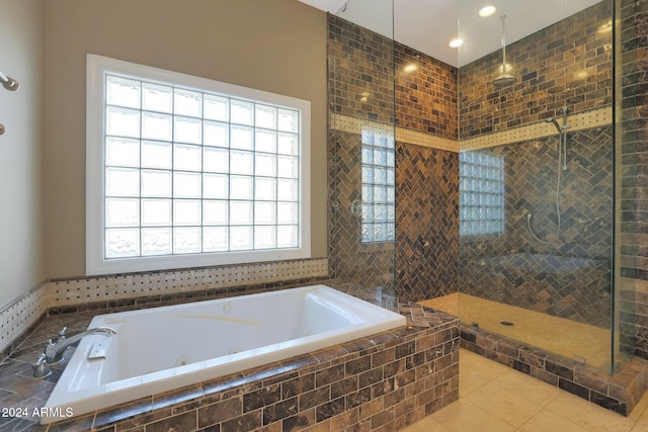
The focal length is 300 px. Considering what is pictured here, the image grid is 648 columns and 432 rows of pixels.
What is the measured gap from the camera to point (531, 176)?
304 centimetres

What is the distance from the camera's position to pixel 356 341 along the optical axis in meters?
1.48

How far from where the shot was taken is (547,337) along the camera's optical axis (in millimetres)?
2312

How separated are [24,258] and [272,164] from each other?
1.64 metres

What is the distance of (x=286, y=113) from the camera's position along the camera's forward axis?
2617mm

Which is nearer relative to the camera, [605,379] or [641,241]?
[605,379]

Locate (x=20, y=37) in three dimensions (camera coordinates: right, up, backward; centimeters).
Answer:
(-149, 88, -147)

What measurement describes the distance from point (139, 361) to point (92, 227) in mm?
876

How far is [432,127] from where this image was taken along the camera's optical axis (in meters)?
3.68

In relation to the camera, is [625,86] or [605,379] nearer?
[605,379]

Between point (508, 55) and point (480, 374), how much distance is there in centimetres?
306

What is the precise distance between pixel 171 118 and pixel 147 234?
2.77 ft

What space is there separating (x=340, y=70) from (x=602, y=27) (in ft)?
6.77

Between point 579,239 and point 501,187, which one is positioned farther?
point 501,187

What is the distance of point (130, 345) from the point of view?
1.67 meters

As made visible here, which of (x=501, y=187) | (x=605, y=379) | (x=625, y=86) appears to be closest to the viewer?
(x=605, y=379)

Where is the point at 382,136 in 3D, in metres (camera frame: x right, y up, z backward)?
(0.51, 0.71, -2.63)

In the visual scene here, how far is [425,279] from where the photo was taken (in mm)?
3623

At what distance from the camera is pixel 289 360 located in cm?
128

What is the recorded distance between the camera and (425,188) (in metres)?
3.62

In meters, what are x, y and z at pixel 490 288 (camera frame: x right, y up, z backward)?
(1.76, -0.77, -3.15)

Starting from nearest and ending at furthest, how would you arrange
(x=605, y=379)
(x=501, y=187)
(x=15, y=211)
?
(x=15, y=211) < (x=605, y=379) < (x=501, y=187)

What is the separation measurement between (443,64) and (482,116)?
89cm
